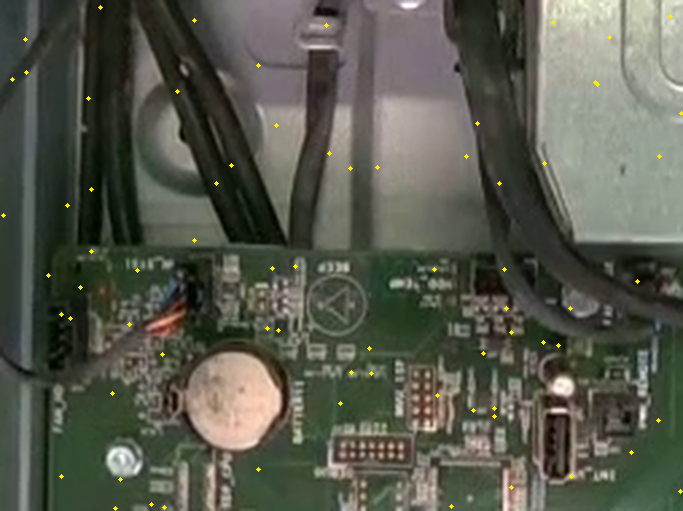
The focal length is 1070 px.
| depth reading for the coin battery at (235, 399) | 22 centimetres |
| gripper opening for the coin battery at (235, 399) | 2 centimetres |
